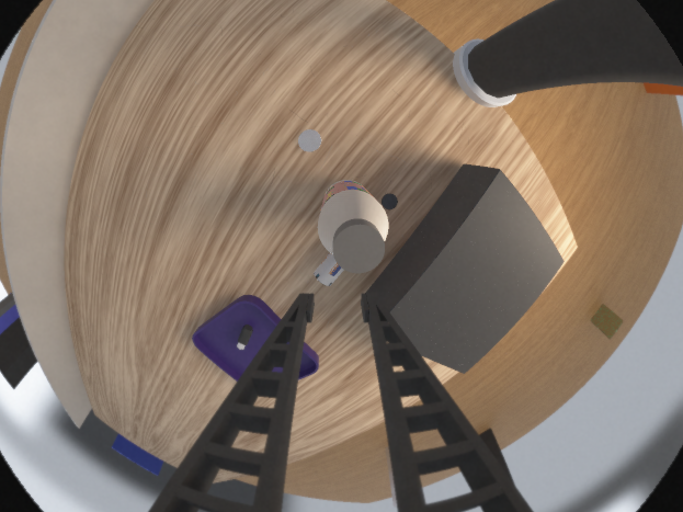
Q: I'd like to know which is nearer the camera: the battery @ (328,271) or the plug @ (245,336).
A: The battery is the nearer one.
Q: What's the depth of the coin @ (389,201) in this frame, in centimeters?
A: Somewhere near 27.0 cm.
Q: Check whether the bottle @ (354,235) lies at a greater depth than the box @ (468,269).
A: No
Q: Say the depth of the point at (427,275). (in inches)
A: Its depth is about 8.9 in.
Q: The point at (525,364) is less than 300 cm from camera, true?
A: Yes
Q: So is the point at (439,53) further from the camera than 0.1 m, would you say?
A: Yes
